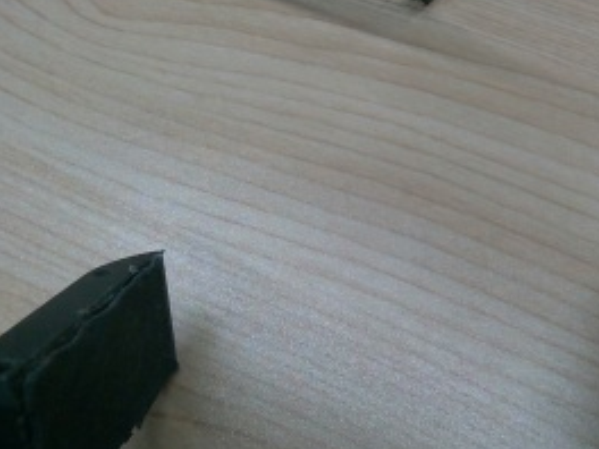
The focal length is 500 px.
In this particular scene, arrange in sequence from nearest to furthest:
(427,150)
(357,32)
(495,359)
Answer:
(495,359) → (427,150) → (357,32)

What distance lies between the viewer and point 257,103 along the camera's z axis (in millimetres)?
131

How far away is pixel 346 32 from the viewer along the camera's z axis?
140 mm

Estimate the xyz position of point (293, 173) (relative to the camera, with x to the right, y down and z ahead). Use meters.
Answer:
(-0.001, -0.012, 0.120)

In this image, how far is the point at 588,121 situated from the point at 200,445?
11.6cm

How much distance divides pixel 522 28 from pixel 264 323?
0.357 feet

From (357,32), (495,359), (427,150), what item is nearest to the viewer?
(495,359)

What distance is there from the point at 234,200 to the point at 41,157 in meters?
0.050

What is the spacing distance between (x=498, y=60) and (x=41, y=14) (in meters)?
0.131

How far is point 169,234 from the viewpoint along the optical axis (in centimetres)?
11.5

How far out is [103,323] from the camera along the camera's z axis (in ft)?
0.224

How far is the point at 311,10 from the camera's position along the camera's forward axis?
0.145 m

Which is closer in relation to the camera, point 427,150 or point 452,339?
point 452,339

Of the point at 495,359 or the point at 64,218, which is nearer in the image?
the point at 495,359

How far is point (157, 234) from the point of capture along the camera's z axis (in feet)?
0.380

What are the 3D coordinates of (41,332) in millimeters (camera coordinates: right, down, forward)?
(-30, 13, 63)

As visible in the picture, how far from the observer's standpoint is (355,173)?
118mm

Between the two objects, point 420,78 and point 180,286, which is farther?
point 420,78

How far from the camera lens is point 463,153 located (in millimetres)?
117

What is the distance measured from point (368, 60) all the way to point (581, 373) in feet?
0.308

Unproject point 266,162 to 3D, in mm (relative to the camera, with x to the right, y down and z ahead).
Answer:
(-7, -15, 122)

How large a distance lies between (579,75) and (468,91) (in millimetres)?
31

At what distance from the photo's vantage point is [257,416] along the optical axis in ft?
0.310
